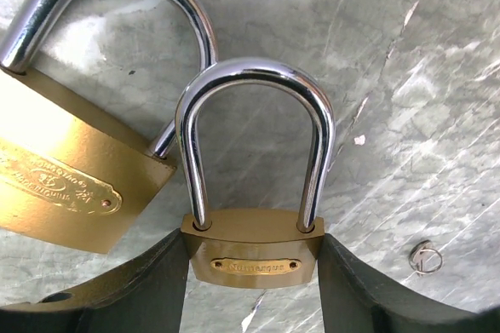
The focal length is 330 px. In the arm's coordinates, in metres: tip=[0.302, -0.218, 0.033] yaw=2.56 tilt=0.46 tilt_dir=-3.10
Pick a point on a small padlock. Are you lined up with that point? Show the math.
Small padlock: at (253, 263)
Spot straight below the gripper: (256, 238)
Offset right in the image: about -0.006 m
Offset up in the image: about 0.002 m
Image right, in the arm's axes = (cos(yaw), sin(yaw)) = (cos(2.56), sin(2.56)) = (-0.836, 0.549)
Image up, in the arm's axes = (-sin(yaw), cos(yaw)) = (-0.549, -0.836)
Move = offset right * image right + offset up * image up = -0.006 * (-0.836, 0.549) + 0.002 * (-0.549, -0.836) = (0.004, -0.005) m
Goal = tip + move = (0.302, -0.218) + (0.004, -0.005) = (0.306, -0.223) m
Distance to move = sqrt(0.004^2 + (-0.005)^2) = 0.006 m
Lined up (within 0.02 m)? 0.006 < 0.02, so yes
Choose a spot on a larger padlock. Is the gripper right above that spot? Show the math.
Larger padlock: at (61, 184)
Spot straight below the gripper: (256, 238)
Offset right in the image: about -0.067 m
Offset up in the image: about 0.041 m
Image right, in the arm's axes = (cos(yaw), sin(yaw)) = (cos(2.56), sin(2.56)) = (-0.836, 0.549)
Image up, in the arm's axes = (-sin(yaw), cos(yaw)) = (-0.549, -0.836)
Move = offset right * image right + offset up * image up = -0.067 * (-0.836, 0.549) + 0.041 * (-0.549, -0.836) = (0.034, -0.071) m
Goal = tip + move = (0.302, -0.218) + (0.034, -0.071) = (0.336, -0.289) m
Distance to move = sqrt(0.034^2 + (-0.071)^2) = 0.079 m
Lined up (within 0.02 m)? 0.079 >= 0.02, so no
